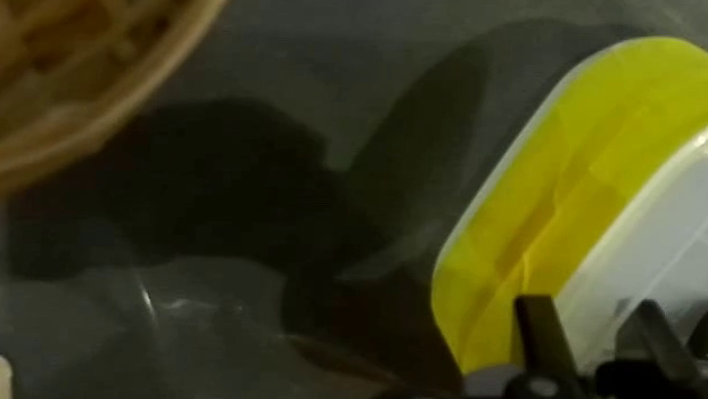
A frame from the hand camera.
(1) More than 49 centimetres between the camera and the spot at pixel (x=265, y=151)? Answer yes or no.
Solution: no
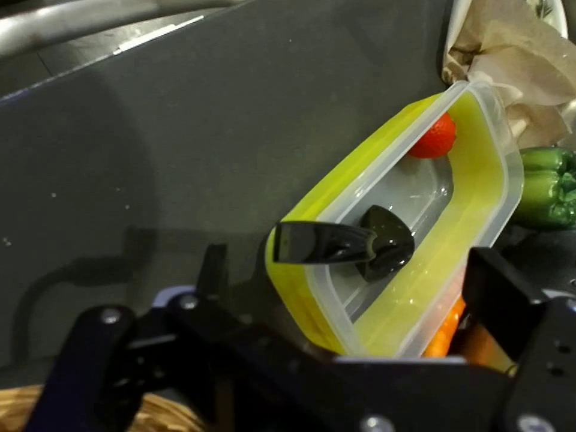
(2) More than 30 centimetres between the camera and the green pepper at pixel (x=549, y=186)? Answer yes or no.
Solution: yes
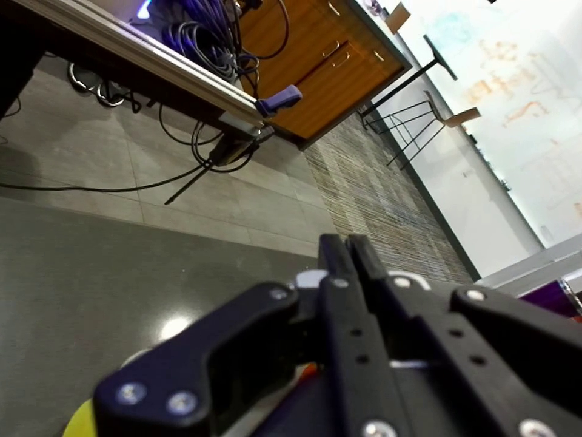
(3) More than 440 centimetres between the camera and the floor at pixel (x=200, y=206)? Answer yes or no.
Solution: no
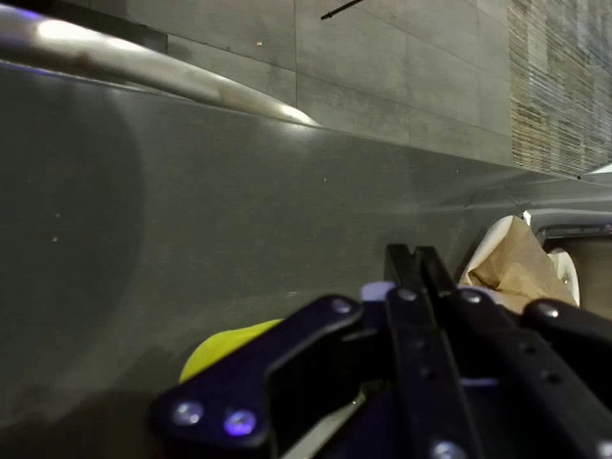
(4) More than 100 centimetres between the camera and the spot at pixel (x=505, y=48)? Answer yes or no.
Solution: yes
